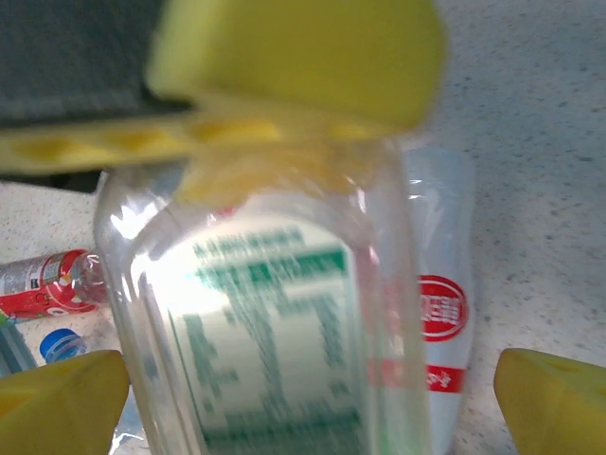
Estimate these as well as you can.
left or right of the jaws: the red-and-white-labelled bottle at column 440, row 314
right
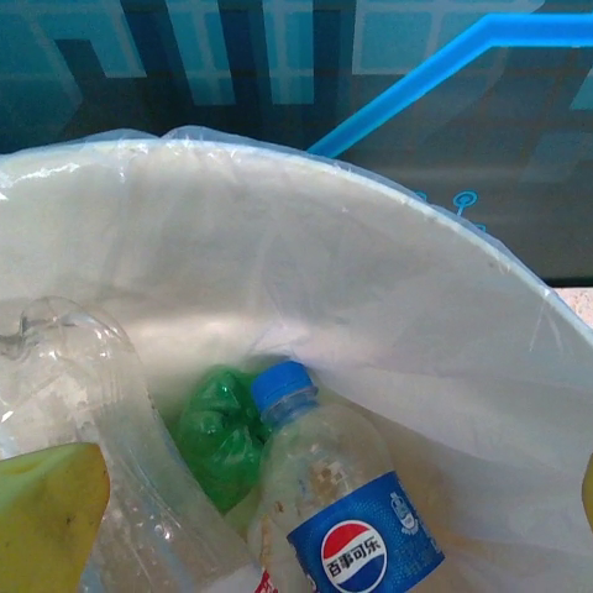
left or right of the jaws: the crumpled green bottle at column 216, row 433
left
